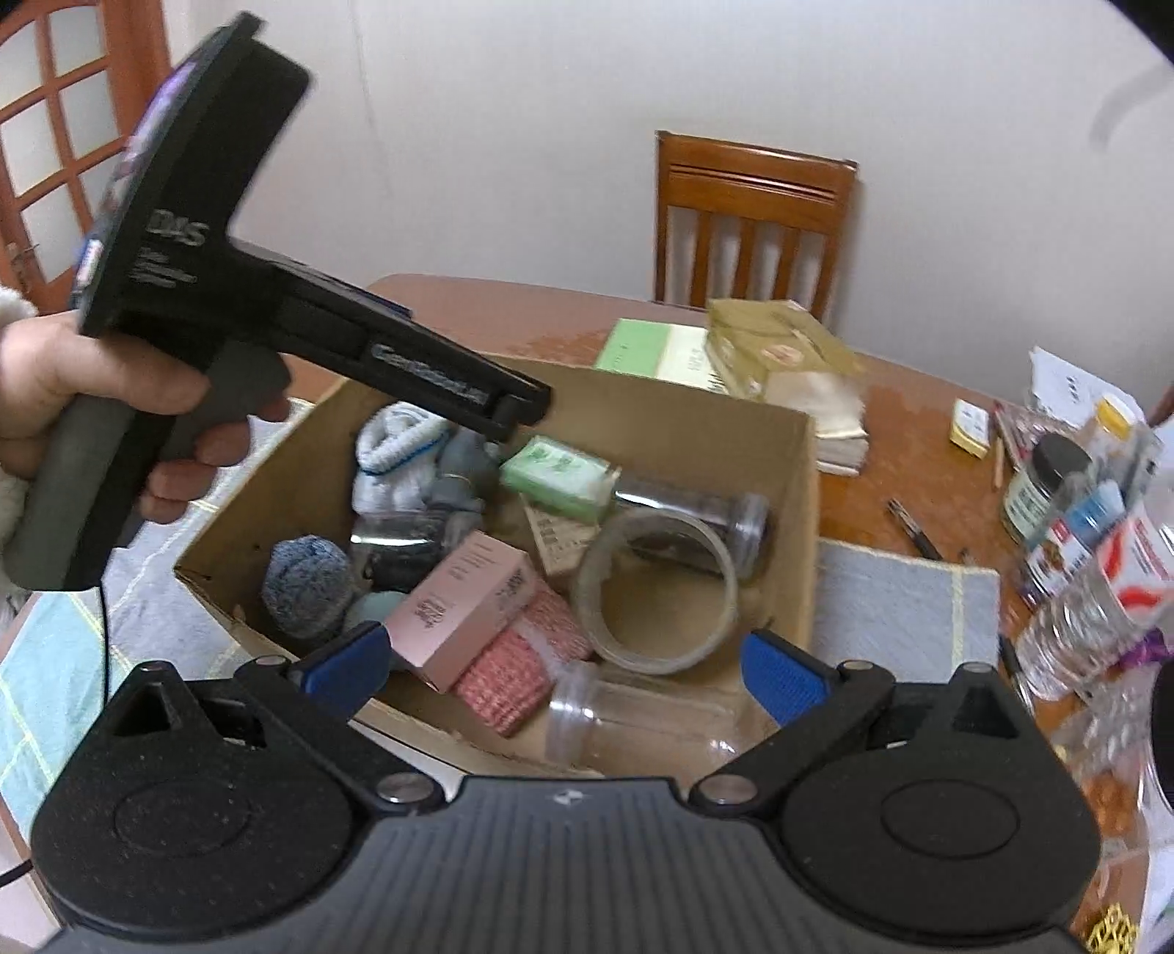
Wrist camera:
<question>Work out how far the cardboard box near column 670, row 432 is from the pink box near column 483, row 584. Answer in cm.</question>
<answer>~14.5 cm</answer>
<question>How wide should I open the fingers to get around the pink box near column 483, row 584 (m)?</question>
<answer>~0.046 m</answer>
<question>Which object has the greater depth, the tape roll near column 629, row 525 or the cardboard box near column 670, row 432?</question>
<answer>the cardboard box</answer>
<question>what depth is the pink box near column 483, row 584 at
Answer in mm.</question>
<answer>~267 mm</answer>
